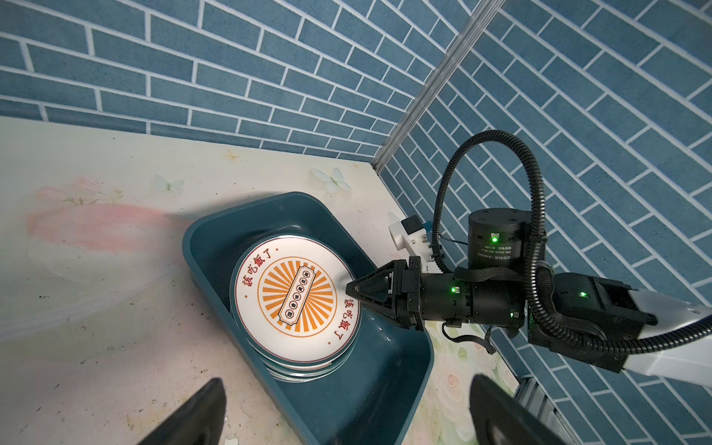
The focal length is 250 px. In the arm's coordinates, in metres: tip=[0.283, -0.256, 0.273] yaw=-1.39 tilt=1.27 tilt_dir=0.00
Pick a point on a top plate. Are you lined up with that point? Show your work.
Top plate: pixel (297, 314)
Going straight down, the gripper lands: below the picture
Offset right in the picture ≈ 0.047 m
Offset up in the picture ≈ 0.133 m
Picture right, in the arm's axes = (cos(yaw), sin(yaw)) = (cos(-1.39), sin(-1.39)) = (0.180, -0.984)
Picture up, in the arm's axes = (-sin(yaw), cos(yaw)) = (0.984, 0.180)
Move = offset right × picture right + offset up × picture up = 0.047 × (0.180, -0.984) + 0.133 × (0.984, 0.180) = (0.139, -0.022) m
Goal = tip + move = (0.283, -0.256) + (0.139, -0.022) = (0.422, -0.278) m
Length of the move = √(0.139² + (-0.022)²) = 0.141 m
Lined up (within 0.02 m)? 0.141 ≥ 0.02, so no
